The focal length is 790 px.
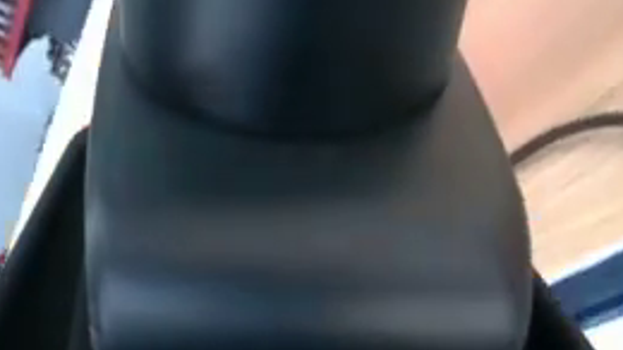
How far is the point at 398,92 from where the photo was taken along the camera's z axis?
0.236 feet

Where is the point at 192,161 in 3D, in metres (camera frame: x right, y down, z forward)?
(-0.010, -0.001, 0.066)

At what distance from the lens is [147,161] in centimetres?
6.5

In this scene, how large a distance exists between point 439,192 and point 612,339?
0.391ft

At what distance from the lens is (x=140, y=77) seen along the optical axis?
0.234 ft

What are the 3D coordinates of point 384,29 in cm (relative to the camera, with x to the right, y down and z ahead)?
(0.6, -1.2, 6.7)

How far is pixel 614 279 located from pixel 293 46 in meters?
0.13

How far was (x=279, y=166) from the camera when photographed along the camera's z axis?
0.07m

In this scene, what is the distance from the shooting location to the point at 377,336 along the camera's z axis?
0.07 m

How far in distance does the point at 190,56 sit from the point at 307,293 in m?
0.02

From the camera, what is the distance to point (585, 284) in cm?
18.4

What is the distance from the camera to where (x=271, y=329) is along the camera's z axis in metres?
0.06

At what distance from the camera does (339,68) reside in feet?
0.22

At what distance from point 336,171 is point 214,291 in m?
0.01

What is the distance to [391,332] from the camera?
0.216ft

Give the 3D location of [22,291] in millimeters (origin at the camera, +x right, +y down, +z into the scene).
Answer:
(-34, 13, 87)
